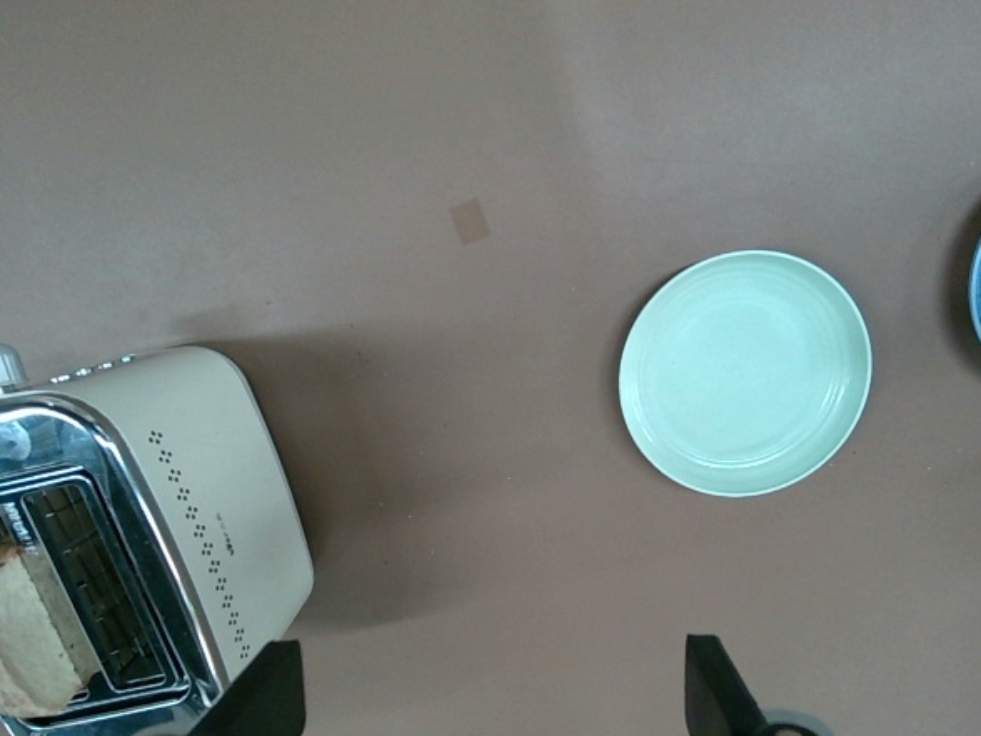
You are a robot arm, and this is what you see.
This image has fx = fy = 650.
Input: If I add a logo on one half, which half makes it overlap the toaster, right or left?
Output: left
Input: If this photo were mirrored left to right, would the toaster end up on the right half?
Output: yes
